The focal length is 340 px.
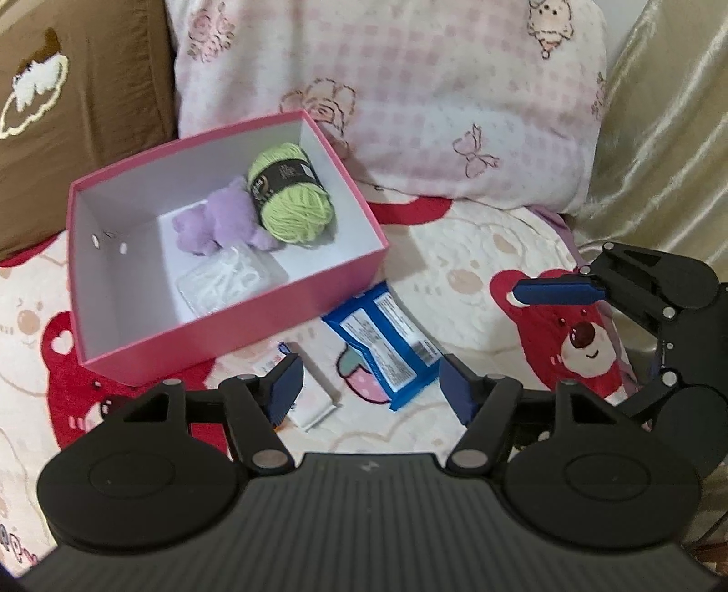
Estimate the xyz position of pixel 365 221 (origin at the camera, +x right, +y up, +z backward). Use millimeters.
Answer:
(-2, 56, -312)

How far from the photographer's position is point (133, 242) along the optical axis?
0.343 m

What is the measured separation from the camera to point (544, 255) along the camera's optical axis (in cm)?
45.3

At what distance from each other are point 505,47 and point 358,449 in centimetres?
49.2

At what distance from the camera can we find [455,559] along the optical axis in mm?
35

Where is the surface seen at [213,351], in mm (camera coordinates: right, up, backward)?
(-147, -67, -296)

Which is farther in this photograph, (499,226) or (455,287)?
(499,226)

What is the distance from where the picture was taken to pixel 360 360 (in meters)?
0.346

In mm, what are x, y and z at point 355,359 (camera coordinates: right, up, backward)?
(-13, -81, -346)

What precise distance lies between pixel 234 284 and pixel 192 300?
47 millimetres

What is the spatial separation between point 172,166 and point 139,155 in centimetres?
4.6

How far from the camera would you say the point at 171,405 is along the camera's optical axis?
0.243ft

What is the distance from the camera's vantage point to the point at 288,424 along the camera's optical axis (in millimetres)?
299

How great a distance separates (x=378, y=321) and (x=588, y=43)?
1.602 ft

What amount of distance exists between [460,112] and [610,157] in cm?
51.3

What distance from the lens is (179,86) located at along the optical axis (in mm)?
326

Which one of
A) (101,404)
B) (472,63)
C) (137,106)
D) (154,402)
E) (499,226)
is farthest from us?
(499,226)

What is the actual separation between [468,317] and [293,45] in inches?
14.75

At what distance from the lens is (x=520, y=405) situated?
8.3 centimetres

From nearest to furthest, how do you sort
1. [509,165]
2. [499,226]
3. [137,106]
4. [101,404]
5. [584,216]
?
[101,404] → [137,106] → [509,165] → [499,226] → [584,216]

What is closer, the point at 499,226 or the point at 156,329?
the point at 156,329

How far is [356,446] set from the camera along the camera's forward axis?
0.984 feet

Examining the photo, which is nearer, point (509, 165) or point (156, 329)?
point (156, 329)
